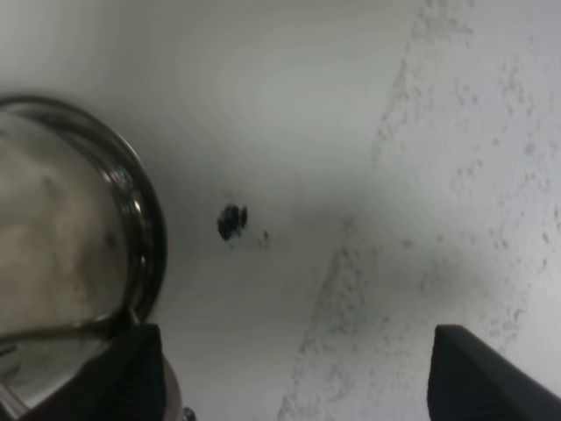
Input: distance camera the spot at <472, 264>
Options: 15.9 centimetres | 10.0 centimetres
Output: 15.9 centimetres
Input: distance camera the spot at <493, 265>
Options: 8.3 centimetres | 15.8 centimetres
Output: 15.8 centimetres
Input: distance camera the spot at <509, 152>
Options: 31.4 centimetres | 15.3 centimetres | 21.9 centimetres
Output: 15.3 centimetres
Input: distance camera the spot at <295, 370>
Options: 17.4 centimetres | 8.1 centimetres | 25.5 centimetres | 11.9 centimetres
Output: 17.4 centimetres
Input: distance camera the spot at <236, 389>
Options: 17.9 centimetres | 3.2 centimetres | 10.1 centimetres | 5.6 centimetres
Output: 17.9 centimetres
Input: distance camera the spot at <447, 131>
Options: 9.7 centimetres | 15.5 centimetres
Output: 15.5 centimetres
